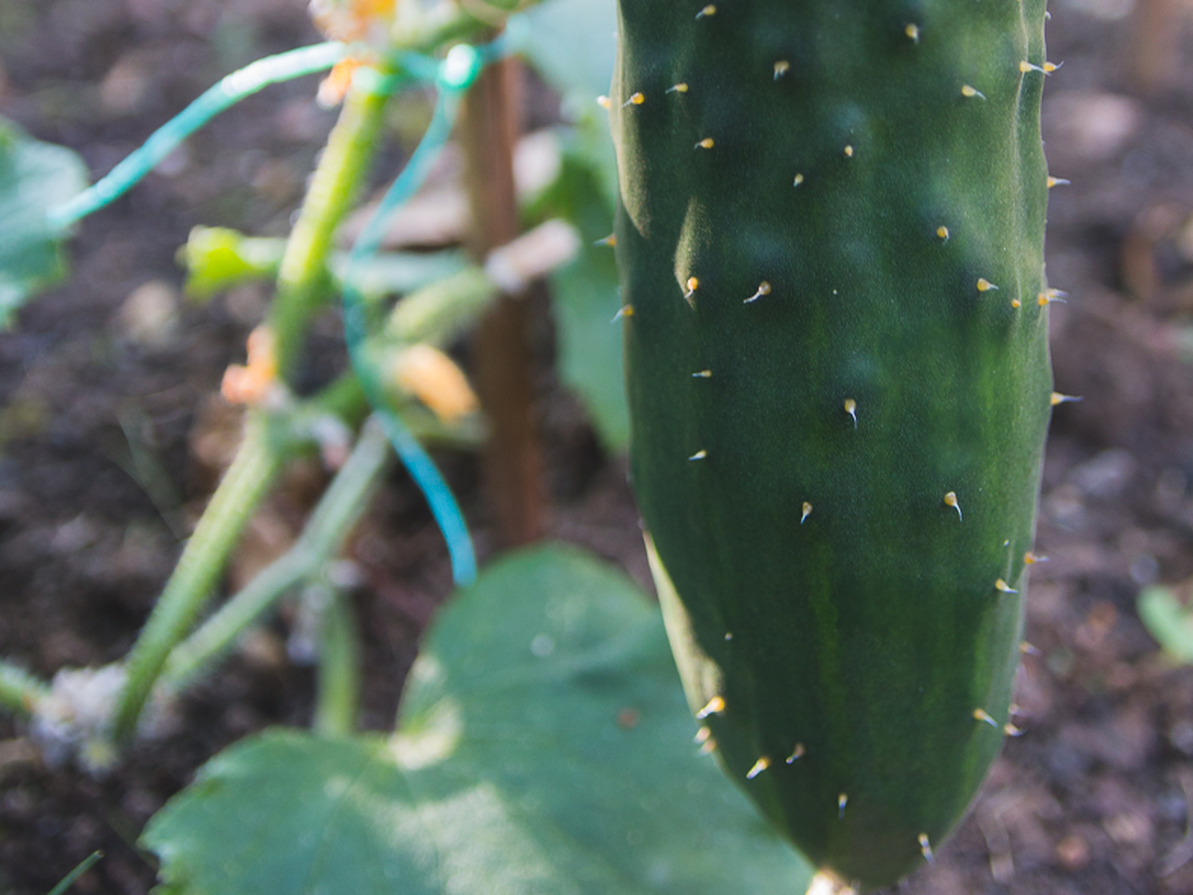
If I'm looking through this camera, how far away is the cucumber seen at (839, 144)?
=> It's about 9.4 in away.
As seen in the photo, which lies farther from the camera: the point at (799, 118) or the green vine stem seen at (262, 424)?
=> The green vine stem seen at (262, 424), I'd say.
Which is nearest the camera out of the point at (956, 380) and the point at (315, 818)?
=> That would be the point at (956, 380).
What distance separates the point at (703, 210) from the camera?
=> Around 9.7 in.
